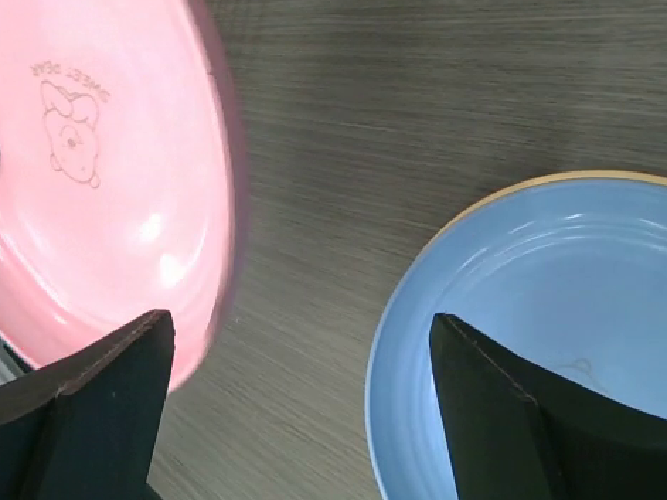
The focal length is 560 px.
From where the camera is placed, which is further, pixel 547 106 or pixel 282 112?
pixel 282 112

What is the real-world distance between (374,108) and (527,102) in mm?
97

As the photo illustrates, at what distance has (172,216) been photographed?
0.642 feet

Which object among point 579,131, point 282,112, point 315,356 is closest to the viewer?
point 579,131

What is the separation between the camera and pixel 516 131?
29.1cm

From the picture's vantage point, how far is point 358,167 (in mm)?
354

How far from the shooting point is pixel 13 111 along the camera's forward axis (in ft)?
0.73

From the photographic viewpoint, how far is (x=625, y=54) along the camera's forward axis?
10.27 inches

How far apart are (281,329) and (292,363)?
25mm

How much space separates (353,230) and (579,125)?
0.14 m

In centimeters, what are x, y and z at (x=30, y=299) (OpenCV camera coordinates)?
(-14.1, 2.3, 25.1)

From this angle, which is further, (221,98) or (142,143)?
(142,143)

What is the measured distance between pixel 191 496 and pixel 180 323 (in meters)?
0.30

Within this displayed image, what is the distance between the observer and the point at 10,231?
25.5cm

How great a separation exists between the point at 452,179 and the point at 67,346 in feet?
0.70

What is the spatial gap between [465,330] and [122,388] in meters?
0.07

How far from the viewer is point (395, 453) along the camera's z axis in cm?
27.8

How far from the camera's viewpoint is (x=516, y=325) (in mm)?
268

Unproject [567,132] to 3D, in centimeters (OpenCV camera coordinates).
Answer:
(11.4, -5.7, 27.5)

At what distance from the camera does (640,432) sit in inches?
2.80

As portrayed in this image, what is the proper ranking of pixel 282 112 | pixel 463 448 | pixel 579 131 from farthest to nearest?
pixel 282 112
pixel 579 131
pixel 463 448

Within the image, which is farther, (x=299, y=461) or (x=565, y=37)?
(x=299, y=461)

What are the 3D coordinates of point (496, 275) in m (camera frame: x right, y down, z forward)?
(0.079, 0.013, 0.274)
